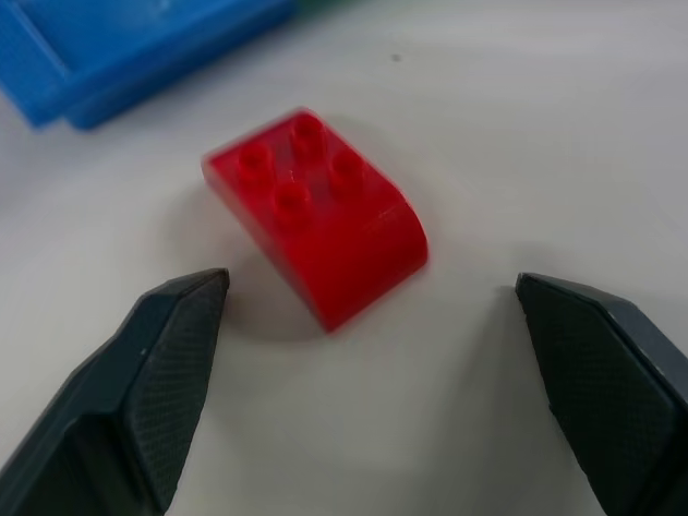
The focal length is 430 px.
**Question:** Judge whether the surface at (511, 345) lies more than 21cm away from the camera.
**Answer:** nope

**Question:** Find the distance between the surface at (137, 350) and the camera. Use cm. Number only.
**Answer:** 6.4

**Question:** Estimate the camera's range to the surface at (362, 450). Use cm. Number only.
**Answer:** 8.7

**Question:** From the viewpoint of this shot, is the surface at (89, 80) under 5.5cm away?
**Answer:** nope

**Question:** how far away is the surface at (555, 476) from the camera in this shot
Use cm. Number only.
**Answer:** 8.1

